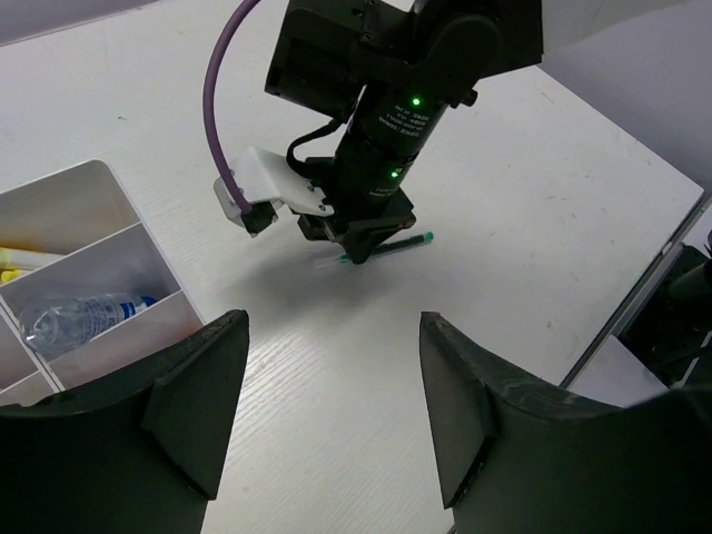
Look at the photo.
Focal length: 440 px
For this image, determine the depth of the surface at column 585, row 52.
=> around 685mm
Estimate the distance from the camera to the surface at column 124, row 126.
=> around 485mm
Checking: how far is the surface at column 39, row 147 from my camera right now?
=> around 450mm
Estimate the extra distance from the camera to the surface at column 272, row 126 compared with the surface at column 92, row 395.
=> around 452mm
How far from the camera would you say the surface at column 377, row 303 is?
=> around 436mm
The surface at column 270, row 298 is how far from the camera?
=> around 417mm
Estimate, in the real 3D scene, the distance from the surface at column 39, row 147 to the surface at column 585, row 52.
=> around 768mm
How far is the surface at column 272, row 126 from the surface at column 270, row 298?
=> around 231mm
